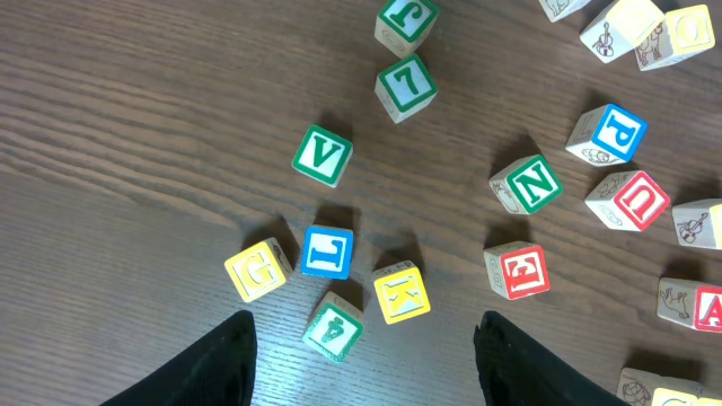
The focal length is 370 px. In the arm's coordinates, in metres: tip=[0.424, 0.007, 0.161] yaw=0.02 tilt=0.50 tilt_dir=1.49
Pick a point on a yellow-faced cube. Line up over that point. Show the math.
Yellow-faced cube: at (260, 268)
Where the gripper would land: (349, 265)
Error right in the picture ≈ -0.057 m
Error up in the picture ≈ -0.003 m
Picture right, in the arm's axes = (cos(yaw), sin(yaw)) = (cos(0.02), sin(0.02)) = (1.000, 0.020)
Picture up, in the arm's axes = (-sin(yaw), cos(yaw)) = (-0.020, 1.000)
Move = error right · picture right + error up · picture up = -0.057 · (1.000, 0.020) + (-0.003) · (-0.020, 1.000) = (-0.057, -0.004) m
Goal = tip + move = (0.424, 0.007) + (-0.057, -0.004) = (0.367, 0.003) m
Distance to move = √((-0.057)² + (-0.004)²) = 0.057 m
Lined up already (within 0.02 m)? 0.057 ≥ 0.02, so no
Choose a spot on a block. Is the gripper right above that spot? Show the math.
Block: at (407, 90)
Where the gripper would land: (349, 265)
Error right in the picture ≈ 0.035 m
Error up in the picture ≈ 0.112 m
Picture right, in the arm's axes = (cos(yaw), sin(yaw)) = (cos(0.02), sin(0.02)) = (1.000, 0.020)
Picture up, in the arm's axes = (-sin(yaw), cos(yaw)) = (-0.020, 1.000)
Move = error right · picture right + error up · picture up = 0.035 · (1.000, 0.020) + 0.112 · (-0.020, 1.000) = (0.033, 0.113) m
Goal = tip + move = (0.424, 0.007) + (0.033, 0.113) = (0.457, 0.120) m
Distance to move = √(0.033² + 0.113²) = 0.118 m
Lined up (within 0.02 m)? 0.118 ≥ 0.02, so no
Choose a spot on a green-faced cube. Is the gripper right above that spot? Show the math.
Green-faced cube: at (525, 185)
Where the gripper would land: (349, 265)
Error right in the picture ≈ 0.112 m
Error up in the picture ≈ 0.053 m
Picture right, in the arm's axes = (cos(yaw), sin(yaw)) = (cos(0.02), sin(0.02)) = (1.000, 0.020)
Picture up, in the arm's axes = (-sin(yaw), cos(yaw)) = (-0.020, 1.000)
Move = error right · picture right + error up · picture up = 0.112 · (1.000, 0.020) + 0.053 · (-0.020, 1.000) = (0.111, 0.055) m
Goal = tip + move = (0.424, 0.007) + (0.111, 0.055) = (0.535, 0.062) m
Distance to move = √(0.111² + 0.055²) = 0.124 m
Lined up (within 0.02 m)? 0.124 ≥ 0.02, so no
